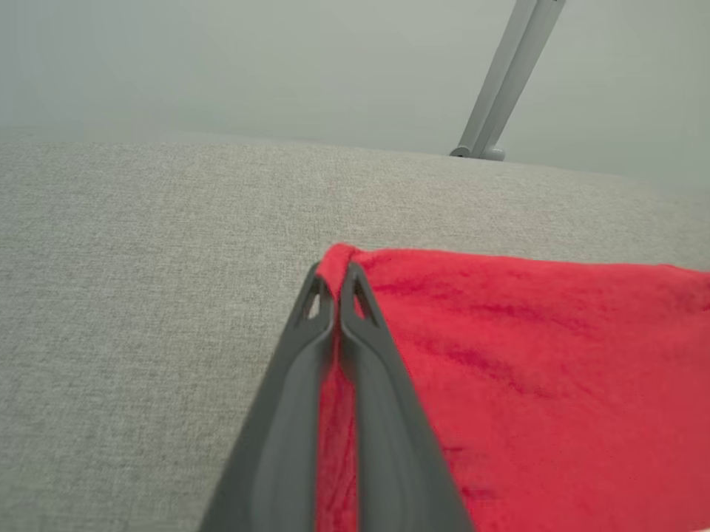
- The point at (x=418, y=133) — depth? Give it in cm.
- 61.3 cm.
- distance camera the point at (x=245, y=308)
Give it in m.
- 0.169 m.
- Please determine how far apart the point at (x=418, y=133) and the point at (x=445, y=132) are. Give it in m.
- 0.045 m.
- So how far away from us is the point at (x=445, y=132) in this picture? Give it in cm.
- 61.8 cm.
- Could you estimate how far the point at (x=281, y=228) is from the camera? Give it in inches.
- 8.3 in.
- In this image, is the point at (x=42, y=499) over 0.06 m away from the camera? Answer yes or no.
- Yes.
